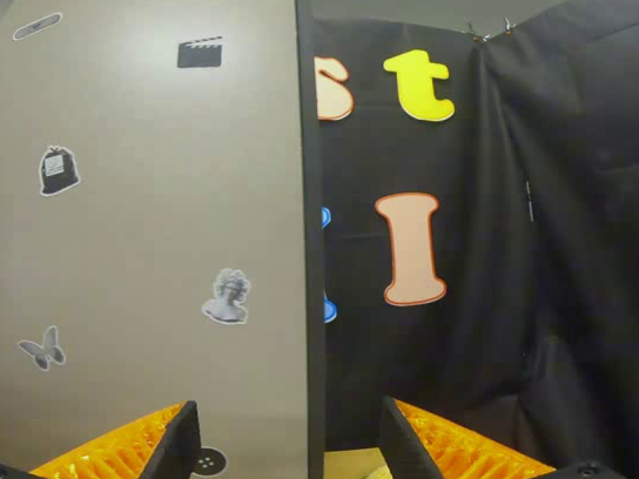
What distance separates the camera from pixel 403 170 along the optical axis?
33.59 inches

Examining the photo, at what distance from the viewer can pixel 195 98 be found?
278 mm

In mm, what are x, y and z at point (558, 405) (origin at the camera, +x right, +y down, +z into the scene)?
(514, 386, 595)

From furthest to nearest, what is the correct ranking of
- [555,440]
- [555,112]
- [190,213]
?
[555,112] → [555,440] → [190,213]

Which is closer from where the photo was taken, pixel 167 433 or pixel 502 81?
pixel 167 433

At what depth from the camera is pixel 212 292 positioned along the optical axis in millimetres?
264

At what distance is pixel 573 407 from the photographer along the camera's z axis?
563 millimetres

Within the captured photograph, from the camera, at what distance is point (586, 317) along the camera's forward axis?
1.993 feet

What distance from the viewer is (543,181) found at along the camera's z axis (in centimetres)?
74.3

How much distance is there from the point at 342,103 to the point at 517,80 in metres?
0.473

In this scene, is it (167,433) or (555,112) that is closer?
(167,433)

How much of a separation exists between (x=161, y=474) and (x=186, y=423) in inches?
1.48

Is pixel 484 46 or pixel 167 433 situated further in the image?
pixel 484 46

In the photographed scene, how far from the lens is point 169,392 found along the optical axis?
25.1cm

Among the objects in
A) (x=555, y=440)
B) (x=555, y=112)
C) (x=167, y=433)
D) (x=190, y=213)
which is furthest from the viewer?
(x=555, y=112)

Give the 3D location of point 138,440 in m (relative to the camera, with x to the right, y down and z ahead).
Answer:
(-0.060, 0.078, 0.099)

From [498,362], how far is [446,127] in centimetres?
65.0

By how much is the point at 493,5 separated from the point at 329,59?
0.674 metres

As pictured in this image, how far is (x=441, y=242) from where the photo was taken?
2.749ft

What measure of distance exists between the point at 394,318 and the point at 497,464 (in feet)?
2.474

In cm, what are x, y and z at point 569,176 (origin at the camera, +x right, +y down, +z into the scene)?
(54.7, -15.7, 67.6)

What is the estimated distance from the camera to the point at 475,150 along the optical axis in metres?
0.859

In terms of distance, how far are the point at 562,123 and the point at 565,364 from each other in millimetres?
592
